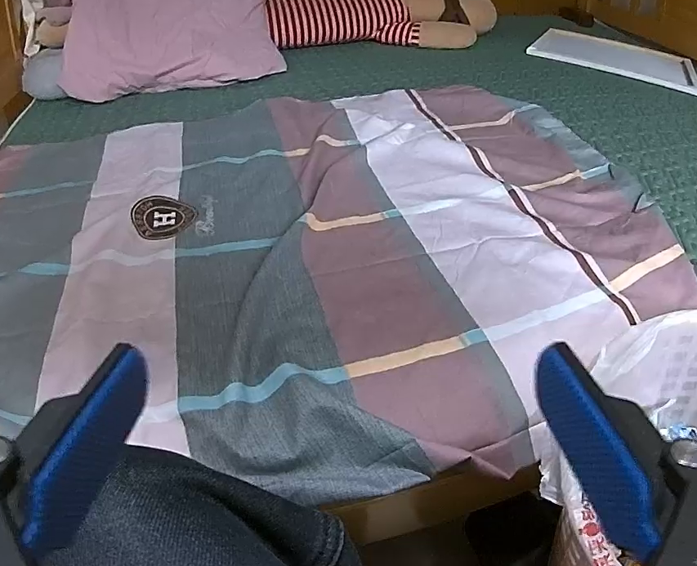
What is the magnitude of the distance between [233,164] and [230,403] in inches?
16.10

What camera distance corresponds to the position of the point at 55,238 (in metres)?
0.53

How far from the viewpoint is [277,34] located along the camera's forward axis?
1127 millimetres

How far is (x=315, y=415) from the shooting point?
354 millimetres

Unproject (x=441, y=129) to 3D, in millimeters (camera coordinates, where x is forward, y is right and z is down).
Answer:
(758, 149, -240)

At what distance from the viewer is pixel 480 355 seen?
409 millimetres

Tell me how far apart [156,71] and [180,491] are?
3.091ft

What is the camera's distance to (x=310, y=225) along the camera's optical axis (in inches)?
21.95

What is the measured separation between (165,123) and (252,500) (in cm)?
74.1

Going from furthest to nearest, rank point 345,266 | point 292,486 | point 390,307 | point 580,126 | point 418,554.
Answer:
point 580,126
point 418,554
point 345,266
point 390,307
point 292,486

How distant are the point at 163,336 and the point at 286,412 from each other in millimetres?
140

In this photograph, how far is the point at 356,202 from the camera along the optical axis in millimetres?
593

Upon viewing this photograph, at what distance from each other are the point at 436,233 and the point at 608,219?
222mm

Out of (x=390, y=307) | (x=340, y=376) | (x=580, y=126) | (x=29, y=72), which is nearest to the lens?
(x=340, y=376)

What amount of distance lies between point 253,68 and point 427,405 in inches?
33.45

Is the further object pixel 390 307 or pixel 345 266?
pixel 345 266

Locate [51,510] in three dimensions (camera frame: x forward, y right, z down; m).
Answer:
(0.069, -0.050, 0.041)

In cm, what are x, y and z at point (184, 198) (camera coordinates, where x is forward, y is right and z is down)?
(60.4, -20.8, -10.4)

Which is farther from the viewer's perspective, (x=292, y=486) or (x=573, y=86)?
(x=573, y=86)

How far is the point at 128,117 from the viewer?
83.9cm

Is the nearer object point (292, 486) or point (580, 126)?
point (292, 486)

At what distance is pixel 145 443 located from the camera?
0.33m

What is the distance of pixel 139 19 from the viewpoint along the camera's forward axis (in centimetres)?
92.8
